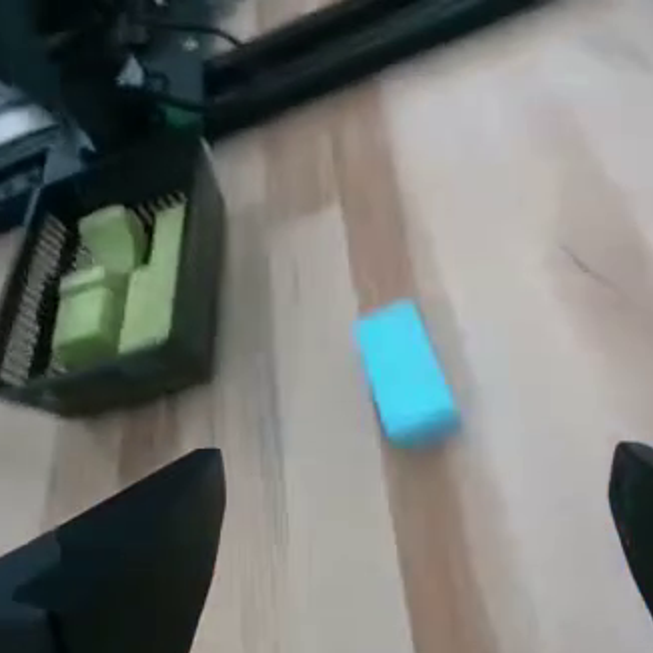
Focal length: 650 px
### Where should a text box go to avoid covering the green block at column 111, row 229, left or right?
right

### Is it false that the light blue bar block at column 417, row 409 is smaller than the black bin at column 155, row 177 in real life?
no

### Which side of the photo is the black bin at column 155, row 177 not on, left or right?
right

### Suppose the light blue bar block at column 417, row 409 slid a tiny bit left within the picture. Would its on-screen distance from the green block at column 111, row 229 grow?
no

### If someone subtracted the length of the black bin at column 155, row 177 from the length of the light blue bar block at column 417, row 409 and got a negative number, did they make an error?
no

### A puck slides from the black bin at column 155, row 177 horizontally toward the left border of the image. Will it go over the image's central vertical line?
no

